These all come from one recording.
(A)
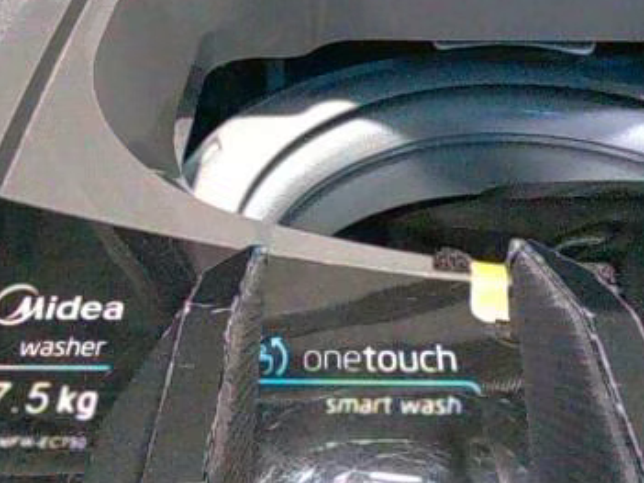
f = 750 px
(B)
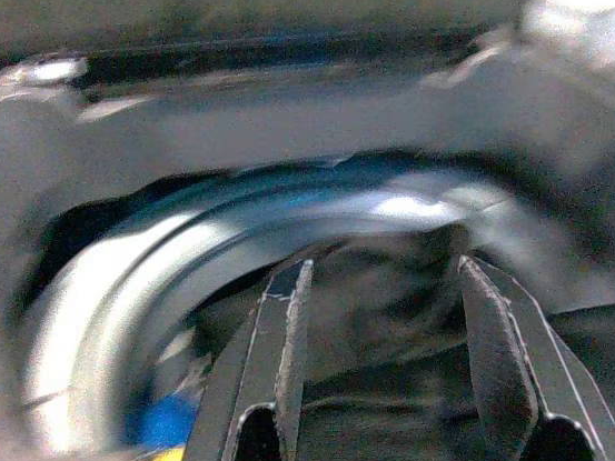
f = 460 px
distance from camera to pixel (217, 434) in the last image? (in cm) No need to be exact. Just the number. 7
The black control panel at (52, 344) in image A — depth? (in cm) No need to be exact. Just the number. 15
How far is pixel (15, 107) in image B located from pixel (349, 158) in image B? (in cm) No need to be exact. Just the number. 25
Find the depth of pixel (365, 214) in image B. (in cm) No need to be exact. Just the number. 46
